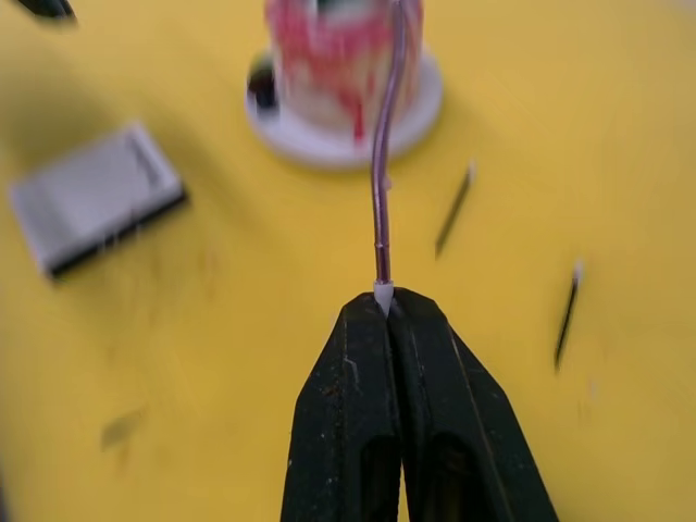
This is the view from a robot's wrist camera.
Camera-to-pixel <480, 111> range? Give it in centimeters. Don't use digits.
twenty-six centimetres
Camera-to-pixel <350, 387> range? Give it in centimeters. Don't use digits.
six centimetres
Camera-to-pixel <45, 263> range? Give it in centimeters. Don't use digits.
twenty-two centimetres
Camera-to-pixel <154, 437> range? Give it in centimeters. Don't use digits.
eighteen centimetres
